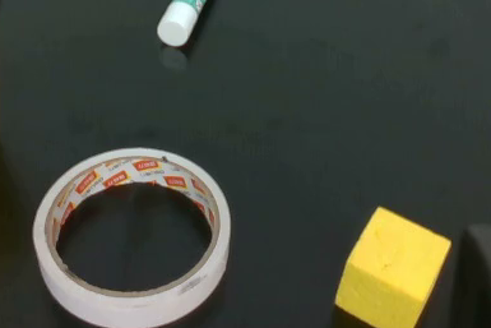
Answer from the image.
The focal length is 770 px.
How long is the small yellow block near column 395, row 259 please?

5.0 cm.

What distance separates the small yellow block near column 395, row 259 from the camera?

34.2 cm.

